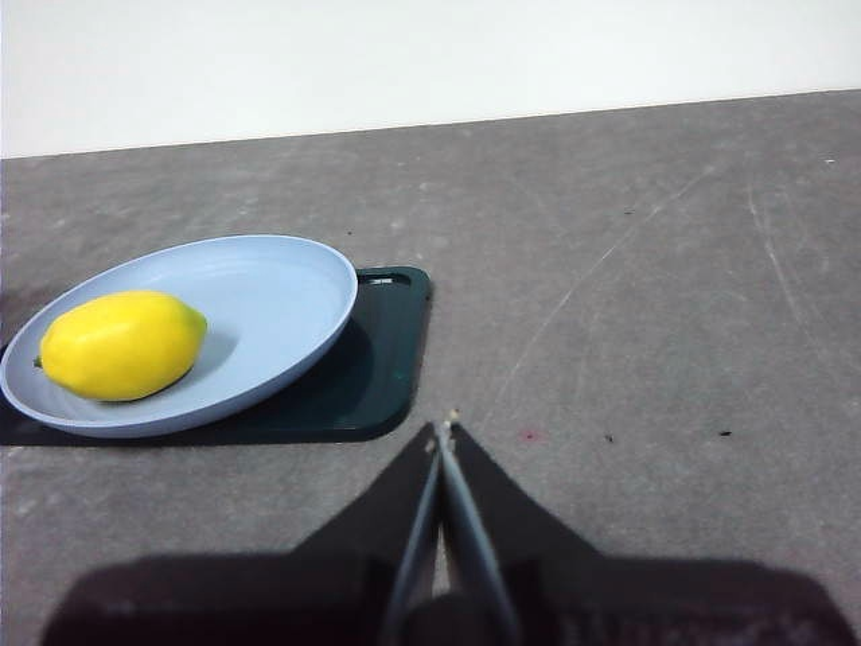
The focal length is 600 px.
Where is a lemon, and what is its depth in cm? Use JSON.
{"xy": [124, 343], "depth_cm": 30.5}
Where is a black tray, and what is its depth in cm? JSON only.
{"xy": [354, 396], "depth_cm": 32.2}
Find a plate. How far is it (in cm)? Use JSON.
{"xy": [273, 295], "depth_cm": 40.7}
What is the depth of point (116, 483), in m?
0.293
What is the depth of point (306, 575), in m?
0.056
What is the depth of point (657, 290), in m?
0.387
